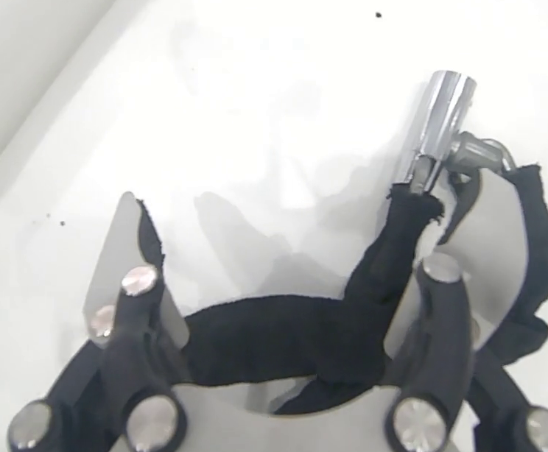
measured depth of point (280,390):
16.5 centimeters
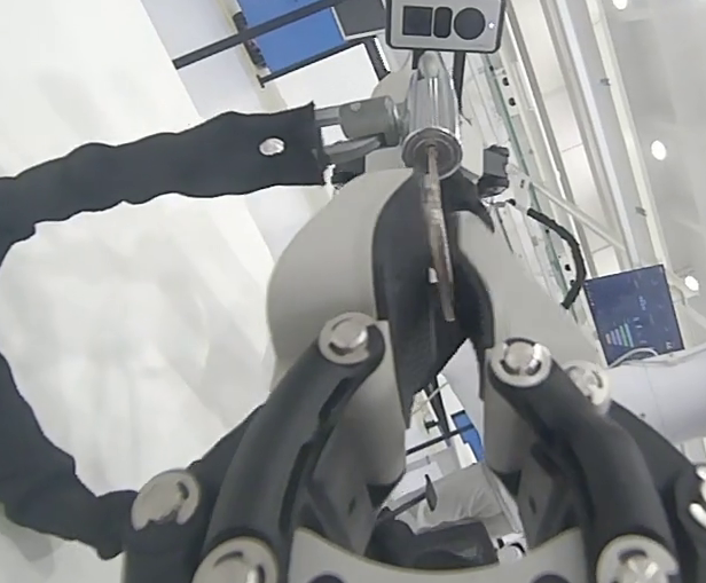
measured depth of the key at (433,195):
12.2 centimeters
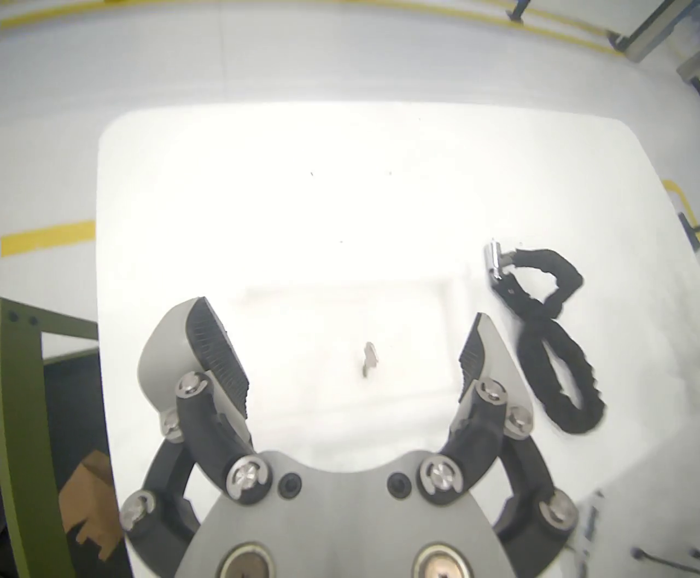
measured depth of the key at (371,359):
26.8 centimeters
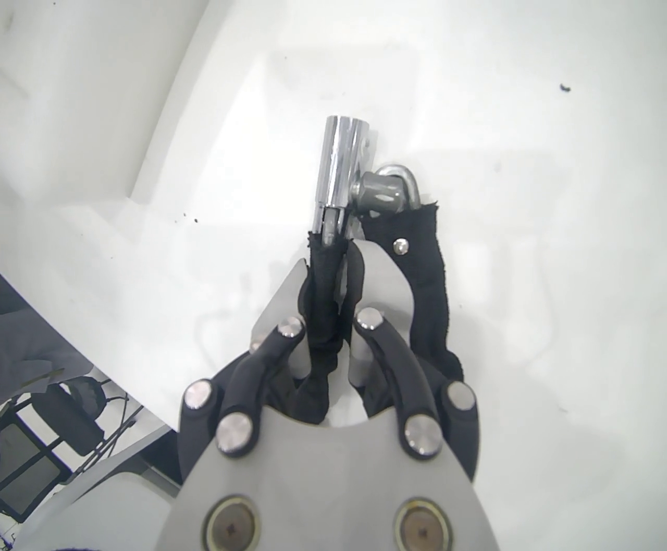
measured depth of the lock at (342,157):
9.6 centimeters
